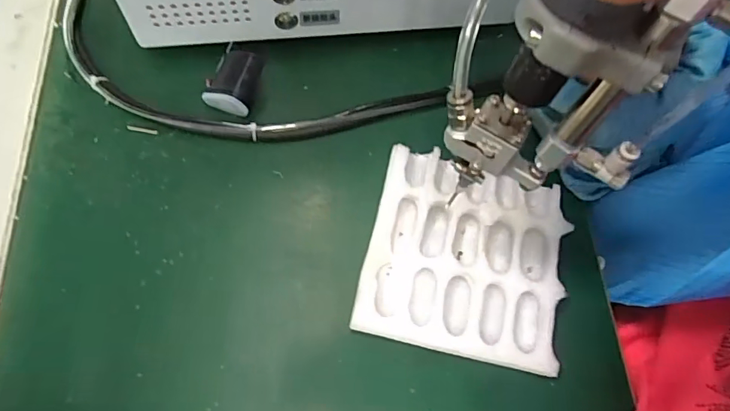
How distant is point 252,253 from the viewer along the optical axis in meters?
0.322

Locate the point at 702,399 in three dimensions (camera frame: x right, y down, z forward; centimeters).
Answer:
(20.4, 11.7, 28.7)

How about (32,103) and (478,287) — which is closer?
(478,287)

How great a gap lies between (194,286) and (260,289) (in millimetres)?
43

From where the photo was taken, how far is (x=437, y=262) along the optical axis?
314mm

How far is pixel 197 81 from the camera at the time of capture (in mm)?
383

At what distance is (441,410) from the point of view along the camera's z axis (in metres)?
0.292

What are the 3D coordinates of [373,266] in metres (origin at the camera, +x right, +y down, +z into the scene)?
(0.006, 0.041, 0.318)

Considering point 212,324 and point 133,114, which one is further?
point 133,114

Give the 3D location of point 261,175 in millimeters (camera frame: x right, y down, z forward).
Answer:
(-74, -22, 343)

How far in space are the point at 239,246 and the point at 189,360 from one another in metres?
0.078

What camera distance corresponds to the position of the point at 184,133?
351mm

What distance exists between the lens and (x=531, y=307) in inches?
12.36

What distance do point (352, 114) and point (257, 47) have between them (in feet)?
0.314

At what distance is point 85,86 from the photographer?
35.5cm

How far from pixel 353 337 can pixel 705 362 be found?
220mm

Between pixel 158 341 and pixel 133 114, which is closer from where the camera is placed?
pixel 158 341

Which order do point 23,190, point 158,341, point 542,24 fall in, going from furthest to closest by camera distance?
point 23,190, point 158,341, point 542,24

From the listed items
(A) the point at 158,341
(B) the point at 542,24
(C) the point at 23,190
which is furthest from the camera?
(C) the point at 23,190

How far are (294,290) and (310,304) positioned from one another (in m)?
0.015

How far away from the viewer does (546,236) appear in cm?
32.8

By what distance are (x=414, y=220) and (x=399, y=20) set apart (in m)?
0.160

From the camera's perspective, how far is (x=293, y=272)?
1.049 ft
